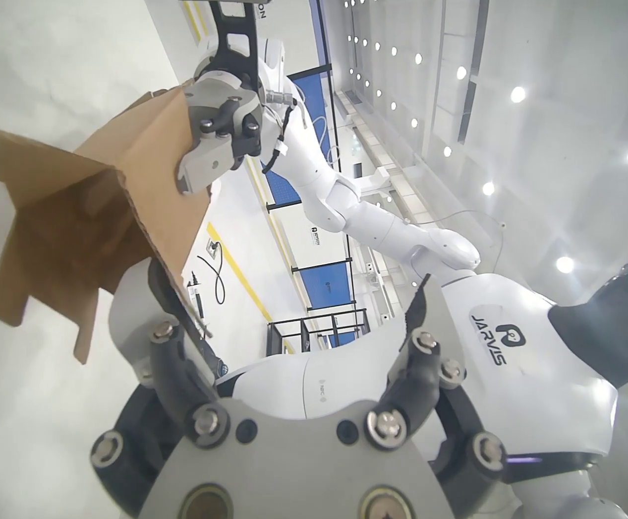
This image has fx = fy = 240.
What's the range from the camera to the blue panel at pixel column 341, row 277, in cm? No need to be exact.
It's about 418 cm away.
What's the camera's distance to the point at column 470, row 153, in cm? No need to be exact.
The depth is 434 cm.
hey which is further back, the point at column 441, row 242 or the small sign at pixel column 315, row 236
The farther one is the small sign at pixel column 315, row 236.
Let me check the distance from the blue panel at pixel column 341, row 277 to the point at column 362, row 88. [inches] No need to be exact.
Straight line: 223 in.
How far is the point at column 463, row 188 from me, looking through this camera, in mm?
The point at column 463, row 188 sits about 4651 mm away.
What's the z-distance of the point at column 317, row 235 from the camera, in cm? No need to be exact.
I'd estimate 398 cm.
